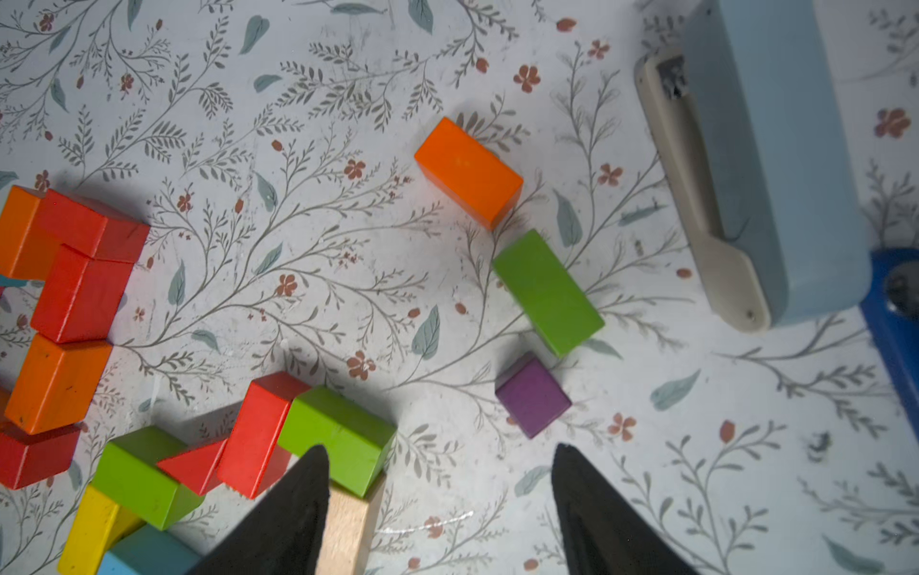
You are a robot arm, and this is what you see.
To bring the jaws onto the stapler located at (765, 164) vertically in the wrist view, the gripper should travel 6.8 centimetres up.
For a straight-on approach to the loose green brick located at (548, 291), shift the end effector 5.4 centimetres right and 0.6 centimetres up.
From the hand's current position, the stapler located at (765, 164) is to the right.
